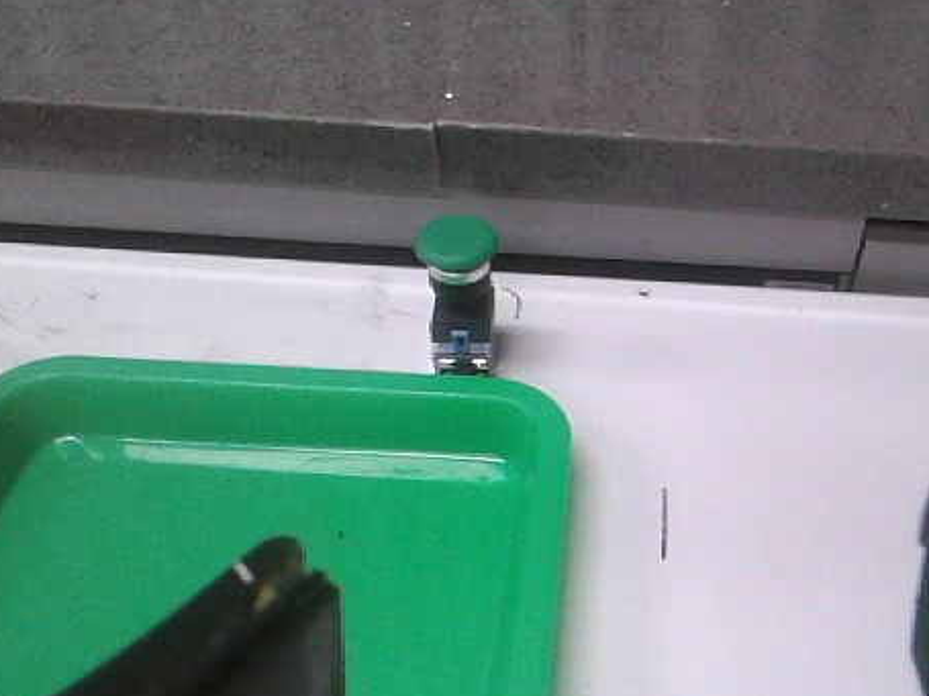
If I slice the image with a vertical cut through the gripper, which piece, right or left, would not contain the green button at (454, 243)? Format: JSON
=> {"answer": "right"}
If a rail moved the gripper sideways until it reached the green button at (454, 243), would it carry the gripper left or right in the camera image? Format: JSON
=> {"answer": "left"}
